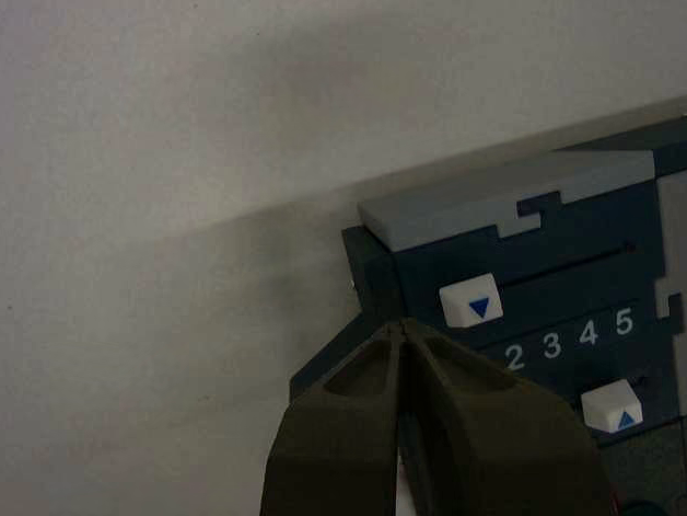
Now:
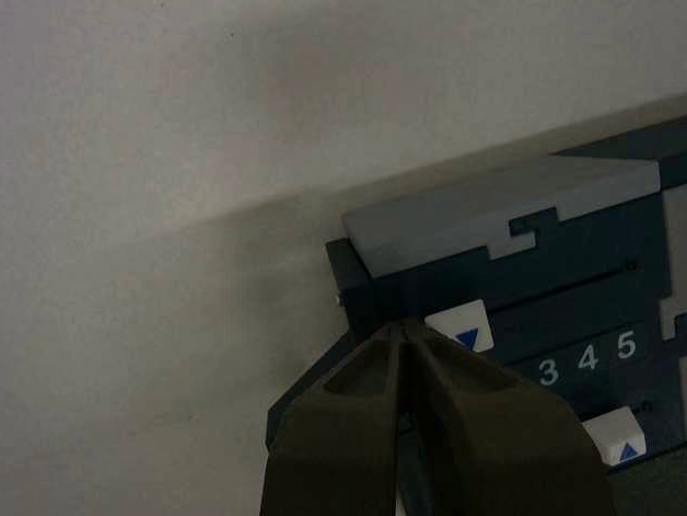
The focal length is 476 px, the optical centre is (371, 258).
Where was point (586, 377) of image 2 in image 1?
[587, 351]
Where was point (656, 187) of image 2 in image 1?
[651, 175]
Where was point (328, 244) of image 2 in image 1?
[344, 231]
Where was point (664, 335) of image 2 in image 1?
[659, 314]
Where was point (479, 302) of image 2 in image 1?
[489, 276]
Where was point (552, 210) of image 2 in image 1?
[556, 194]
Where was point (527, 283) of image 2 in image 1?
[533, 260]
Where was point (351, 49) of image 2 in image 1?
[368, 51]
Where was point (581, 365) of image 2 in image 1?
[582, 339]
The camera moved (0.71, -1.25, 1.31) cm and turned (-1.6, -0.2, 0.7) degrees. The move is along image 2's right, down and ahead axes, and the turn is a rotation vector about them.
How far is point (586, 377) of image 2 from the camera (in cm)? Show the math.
Same point in image 1: (587, 351)
Lens distortion: small
Without the rotation = (587, 351) rotated by (1.6, 0.2, -0.7) degrees = (589, 335)
Parallax in y = 335 − 377 = -42 px
Pixels from centre = 335 − 258 = 77 px
Depth = (focal length × move down − pixels from centre × move ahead) ÷ parallax = (476 × (-1.25) − 77 × 1.31) ÷ (-42) = (-595 − 100.87) ÷ (-42) = -695.87 ÷ (-42) = 16.6 cm
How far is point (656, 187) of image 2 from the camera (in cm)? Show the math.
Same point in image 1: (651, 175)
Lens distortion: small
Without the rotation = (651, 175) rotated by (1.6, 0.2, -0.7) degrees = (654, 158)
Parallax in y = 158 − 187 = -29 px
Pixels from centre = 158 − 258 = -100 px
Depth = (focal length × move down − pixels from centre × move ahead) ÷ parallax = (476 × (-1.25) − (-100) × 1.31) ÷ (-29) = (-595 − (-131)) ÷ (-29) = -464 ÷ (-29) = 16.0 cm
